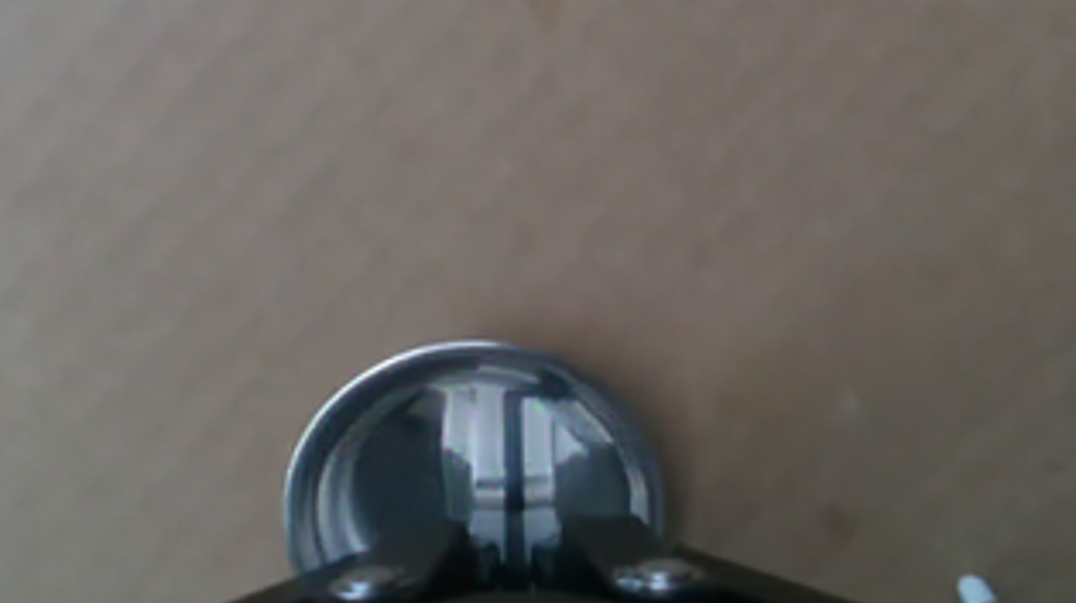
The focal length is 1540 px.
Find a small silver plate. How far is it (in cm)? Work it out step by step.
Position in the image: (460, 395)
Edge pixels: (291, 458), (651, 452)
Apparent size = sqrt((651 - 291)^2 + (458 - 452)^2) = 360 px
True size: about 5.8 cm
Distance = focal length * true size / apparent size = 1540 * 5.8 / 360 = 24.8 cm
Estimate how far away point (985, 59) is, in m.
0.24
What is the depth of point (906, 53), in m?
0.24
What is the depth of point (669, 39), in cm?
23.4
